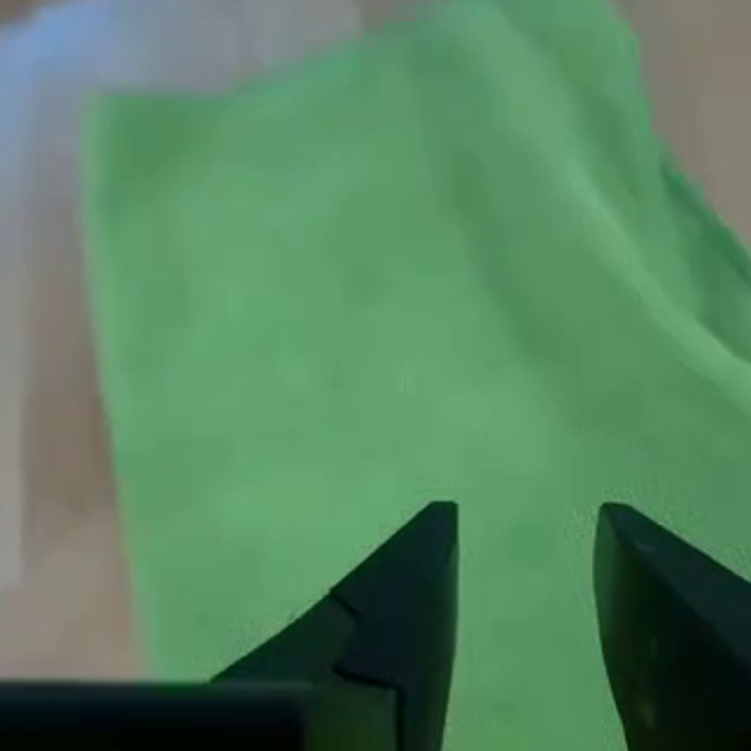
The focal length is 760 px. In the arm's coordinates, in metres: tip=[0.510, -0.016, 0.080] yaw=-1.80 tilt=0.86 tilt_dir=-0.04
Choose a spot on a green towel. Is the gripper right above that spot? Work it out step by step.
Green towel: at (430, 297)
Where the gripper would land: (574, 649)
Gap right in the picture: about -0.035 m
Gap up in the picture: about 0.104 m
Picture right, in the arm's axes = (cos(yaw), sin(yaw)) = (cos(-1.80), sin(-1.80)) = (-0.227, -0.974)
Picture up, in the arm's axes = (-sin(yaw), cos(yaw)) = (0.974, -0.227)
Move = gap right * picture right + gap up * picture up = -0.035 * (-0.227, -0.974) + 0.104 * (0.974, -0.227) = (0.109, 0.010) m
Target = tip + move = (0.510, -0.016) + (0.109, 0.010) = (0.619, -0.006) m
Length of the move = sqrt(0.109^2 + 0.010^2) = 0.109 m
Lined up (within 0.02 m)? 0.109 >= 0.02, so no
